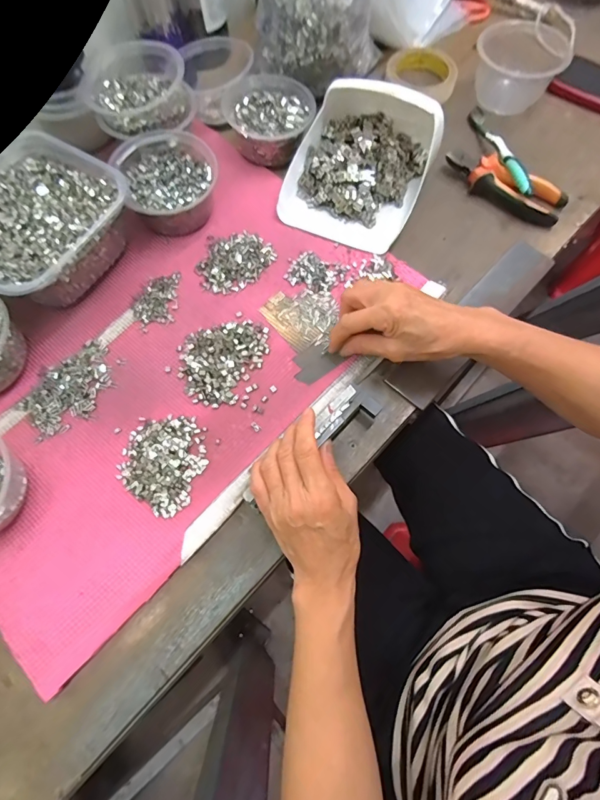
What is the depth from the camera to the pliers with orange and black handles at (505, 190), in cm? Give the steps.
Opposite edges: (446, 154), (559, 214)
Physical size across the line of sight ≈ 15.8 cm
Size in pixels = √((559 - 446)² + (214 - 154)²) = 128 px
Focal length ≈ 400 px
Distance = focal length · physical size / size in pixels = 400 · 15.8 / 128 = 49.4 cm
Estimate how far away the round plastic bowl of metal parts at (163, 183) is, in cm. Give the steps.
Opposite edges: (108, 162), (217, 162)
Physical size across the line of sight ≈ 12.6 cm
Size in pixels = 217 - 108 = 109 px
Distance = focal length · physical size / size in pixels = 400 · 12.6 / 109 = 46.2 cm
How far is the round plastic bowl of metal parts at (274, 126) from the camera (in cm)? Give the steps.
Opposite edges: (221, 109), (316, 109)
Physical size across the line of sight ≈ 12.1 cm
Size in pixels = 316 - 221 = 95 px
Distance = focal length · physical size / size in pixels = 400 · 12.1 / 95 = 50.9 cm
